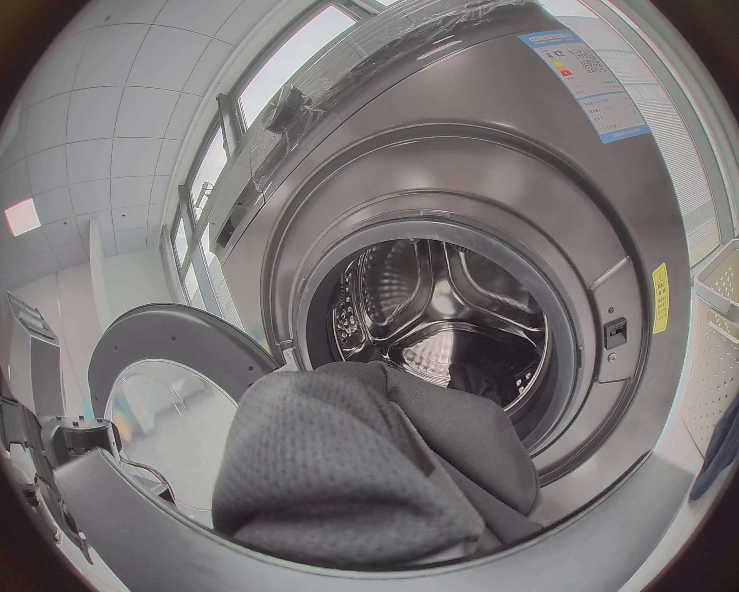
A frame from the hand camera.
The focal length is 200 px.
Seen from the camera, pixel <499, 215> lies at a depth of 12.2 cm.
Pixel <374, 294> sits 55.5 cm from the camera.
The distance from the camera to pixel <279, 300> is 26.6 cm.
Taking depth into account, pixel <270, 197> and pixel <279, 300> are 13.6 cm apart.
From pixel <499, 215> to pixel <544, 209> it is 3.3 cm.
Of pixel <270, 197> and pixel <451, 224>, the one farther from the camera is pixel <270, 197>.
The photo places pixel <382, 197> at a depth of 16.0 cm.
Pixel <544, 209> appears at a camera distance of 10.4 cm.
